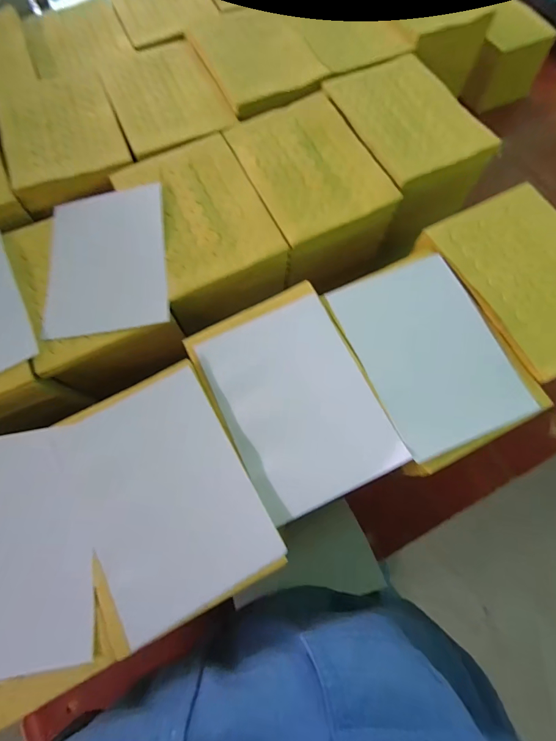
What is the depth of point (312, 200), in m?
0.36
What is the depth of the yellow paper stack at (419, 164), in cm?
41.8
